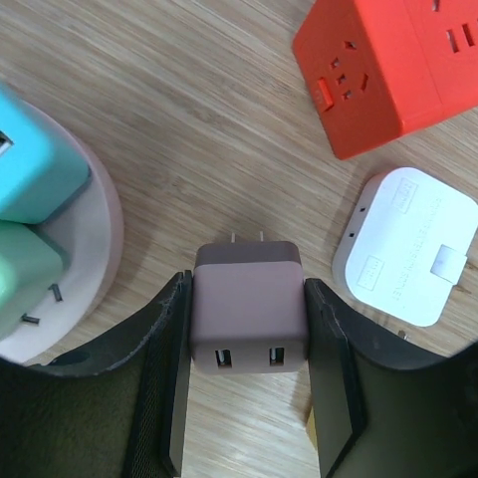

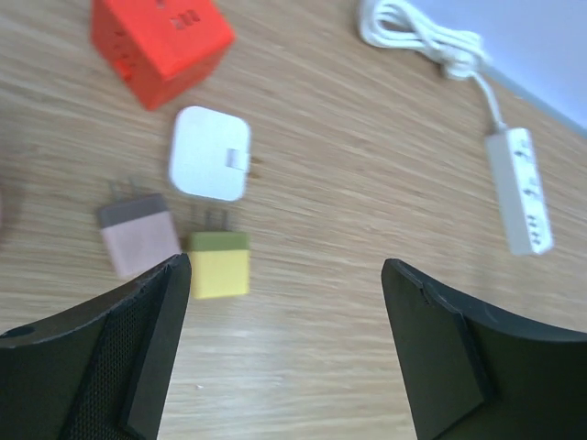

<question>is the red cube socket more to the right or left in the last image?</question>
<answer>left</answer>
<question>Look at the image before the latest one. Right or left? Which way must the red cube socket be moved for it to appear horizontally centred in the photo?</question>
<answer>left</answer>
